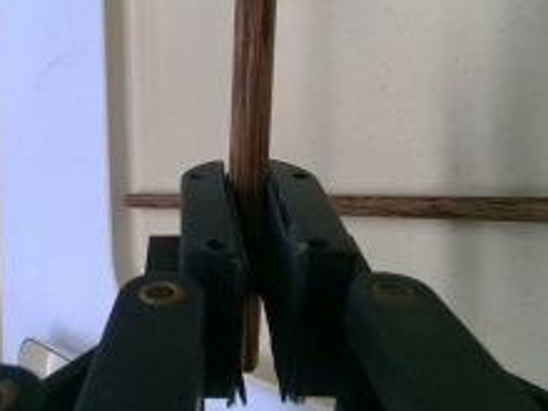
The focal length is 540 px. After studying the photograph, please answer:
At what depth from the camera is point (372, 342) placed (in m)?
0.064

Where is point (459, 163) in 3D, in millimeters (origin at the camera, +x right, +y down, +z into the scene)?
(45, -11, 141)

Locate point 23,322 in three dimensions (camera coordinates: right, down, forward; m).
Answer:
(-0.185, 0.087, 0.382)

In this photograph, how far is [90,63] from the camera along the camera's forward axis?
28.3cm

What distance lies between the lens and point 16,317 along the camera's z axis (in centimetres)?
39.4

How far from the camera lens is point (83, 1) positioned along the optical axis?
0.284 m

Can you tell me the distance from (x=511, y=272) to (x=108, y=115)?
0.588 feet

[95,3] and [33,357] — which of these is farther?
[33,357]

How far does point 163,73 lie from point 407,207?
0.128 meters

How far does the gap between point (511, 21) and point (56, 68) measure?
0.879 feet

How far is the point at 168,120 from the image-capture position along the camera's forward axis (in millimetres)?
228

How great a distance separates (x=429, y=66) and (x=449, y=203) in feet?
0.116

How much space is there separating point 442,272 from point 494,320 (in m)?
0.016

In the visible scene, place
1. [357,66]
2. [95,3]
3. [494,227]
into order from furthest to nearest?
[95,3] > [357,66] > [494,227]

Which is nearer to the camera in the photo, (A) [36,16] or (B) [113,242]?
(B) [113,242]

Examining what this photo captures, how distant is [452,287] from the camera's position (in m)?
0.145

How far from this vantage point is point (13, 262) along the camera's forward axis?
0.390m

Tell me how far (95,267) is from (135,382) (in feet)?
0.829

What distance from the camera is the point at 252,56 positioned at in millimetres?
81

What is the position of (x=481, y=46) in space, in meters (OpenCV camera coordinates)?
(0.048, -0.038, 0.135)

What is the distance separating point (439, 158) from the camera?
14.4 centimetres

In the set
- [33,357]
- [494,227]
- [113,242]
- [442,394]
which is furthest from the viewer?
[33,357]
